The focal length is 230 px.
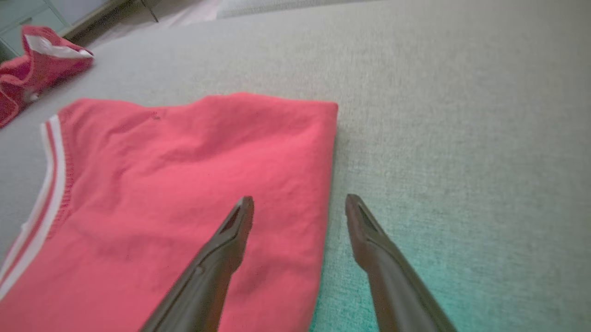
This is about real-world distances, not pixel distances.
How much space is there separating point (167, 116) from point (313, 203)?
0.12 m

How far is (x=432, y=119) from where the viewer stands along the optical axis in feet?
0.48

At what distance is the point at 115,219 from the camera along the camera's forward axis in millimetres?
127

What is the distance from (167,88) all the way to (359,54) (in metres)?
0.20

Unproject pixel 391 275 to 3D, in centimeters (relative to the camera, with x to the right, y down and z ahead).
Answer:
(3.0, 2.8, 7.0)

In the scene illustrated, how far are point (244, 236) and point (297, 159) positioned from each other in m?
0.05

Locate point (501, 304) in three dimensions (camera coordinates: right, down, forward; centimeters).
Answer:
(9.0, 5.2, 9.5)

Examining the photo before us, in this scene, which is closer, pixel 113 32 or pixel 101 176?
pixel 101 176

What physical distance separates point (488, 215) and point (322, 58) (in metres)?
0.18

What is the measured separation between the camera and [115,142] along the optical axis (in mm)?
157

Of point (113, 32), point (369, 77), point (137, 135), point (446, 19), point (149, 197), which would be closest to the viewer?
point (149, 197)

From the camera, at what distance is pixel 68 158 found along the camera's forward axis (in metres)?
0.17

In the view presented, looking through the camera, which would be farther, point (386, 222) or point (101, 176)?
point (101, 176)

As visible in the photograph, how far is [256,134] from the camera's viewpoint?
0.445 ft

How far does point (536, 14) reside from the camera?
20.0 cm

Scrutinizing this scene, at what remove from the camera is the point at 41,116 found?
10.99 inches

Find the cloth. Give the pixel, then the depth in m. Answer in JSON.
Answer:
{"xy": [184, 184], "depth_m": 0.126}

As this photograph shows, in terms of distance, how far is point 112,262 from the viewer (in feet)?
0.39
